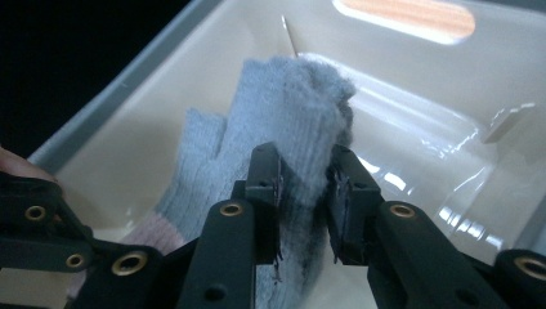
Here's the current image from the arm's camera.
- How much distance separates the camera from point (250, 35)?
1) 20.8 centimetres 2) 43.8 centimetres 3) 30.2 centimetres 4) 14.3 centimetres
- 1
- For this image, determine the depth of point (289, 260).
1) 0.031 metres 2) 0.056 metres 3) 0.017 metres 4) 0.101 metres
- 4
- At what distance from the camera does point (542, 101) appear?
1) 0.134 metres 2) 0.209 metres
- 1
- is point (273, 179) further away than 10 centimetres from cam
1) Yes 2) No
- 2
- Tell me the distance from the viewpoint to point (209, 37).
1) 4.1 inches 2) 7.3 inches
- 2
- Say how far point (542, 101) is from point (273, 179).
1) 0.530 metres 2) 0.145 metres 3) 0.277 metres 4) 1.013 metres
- 2
